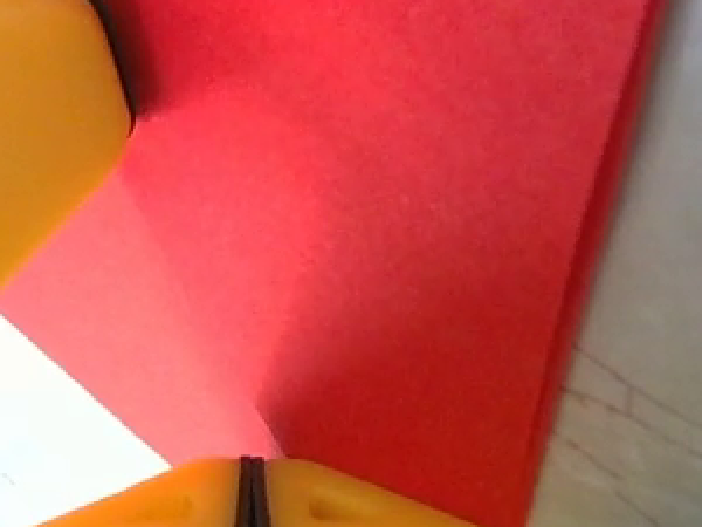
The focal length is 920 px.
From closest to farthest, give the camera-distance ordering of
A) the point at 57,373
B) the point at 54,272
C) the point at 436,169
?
the point at 436,169 → the point at 54,272 → the point at 57,373

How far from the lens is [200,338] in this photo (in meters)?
0.094

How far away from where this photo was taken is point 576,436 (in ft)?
0.214

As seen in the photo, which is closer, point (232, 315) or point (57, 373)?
point (232, 315)

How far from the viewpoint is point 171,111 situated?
0.075 metres

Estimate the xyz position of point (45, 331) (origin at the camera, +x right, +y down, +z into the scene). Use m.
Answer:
(-0.042, 0.009, 0.125)

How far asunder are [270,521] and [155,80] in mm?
37

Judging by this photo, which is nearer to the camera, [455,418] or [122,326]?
[455,418]

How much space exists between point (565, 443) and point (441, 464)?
0.042ft

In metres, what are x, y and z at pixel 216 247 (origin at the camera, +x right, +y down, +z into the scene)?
(-0.012, -0.001, 0.082)

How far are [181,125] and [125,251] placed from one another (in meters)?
0.024

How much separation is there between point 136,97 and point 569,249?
0.040 metres

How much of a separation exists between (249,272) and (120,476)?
0.068 metres

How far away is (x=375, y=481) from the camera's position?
0.277 feet

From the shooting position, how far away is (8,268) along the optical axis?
0.227 feet

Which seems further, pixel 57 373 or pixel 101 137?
pixel 57 373

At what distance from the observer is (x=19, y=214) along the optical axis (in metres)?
0.068

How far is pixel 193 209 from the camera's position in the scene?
0.081 metres

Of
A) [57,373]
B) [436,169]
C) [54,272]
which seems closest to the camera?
[436,169]

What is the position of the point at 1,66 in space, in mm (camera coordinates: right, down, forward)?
(-25, -14, 63)

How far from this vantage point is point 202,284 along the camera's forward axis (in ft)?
0.287

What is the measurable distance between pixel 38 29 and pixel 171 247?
0.028m

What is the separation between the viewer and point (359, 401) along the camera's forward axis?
0.260 feet
